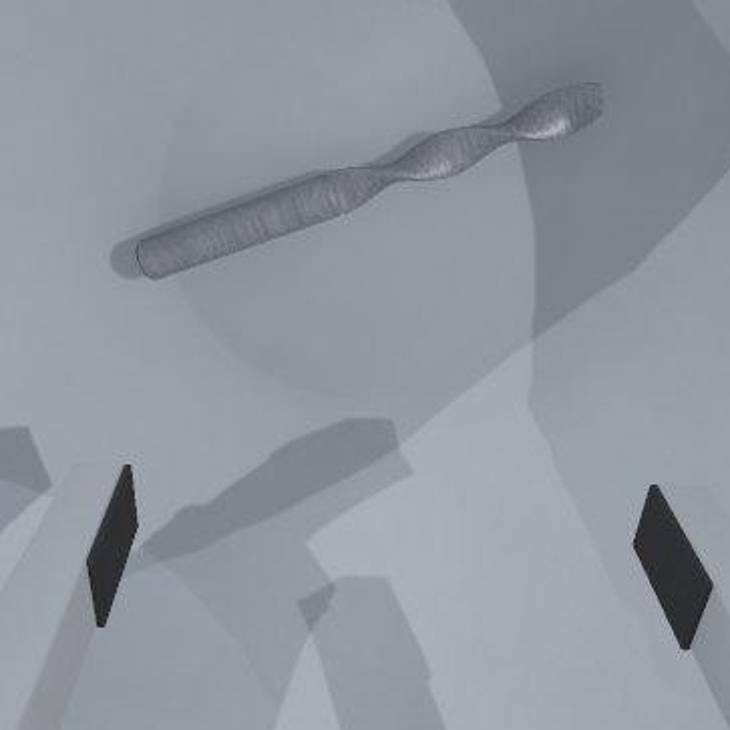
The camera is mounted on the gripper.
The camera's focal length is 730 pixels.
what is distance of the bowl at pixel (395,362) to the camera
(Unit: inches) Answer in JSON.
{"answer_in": 5.7}

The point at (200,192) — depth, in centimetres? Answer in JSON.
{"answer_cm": 12.6}

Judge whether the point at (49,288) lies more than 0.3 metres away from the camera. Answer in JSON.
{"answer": false}

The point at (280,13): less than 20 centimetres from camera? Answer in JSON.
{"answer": true}

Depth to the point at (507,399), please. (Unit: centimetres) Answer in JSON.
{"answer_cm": 14.8}

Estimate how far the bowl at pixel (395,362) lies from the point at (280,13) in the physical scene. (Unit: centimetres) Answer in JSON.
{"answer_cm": 6.8}

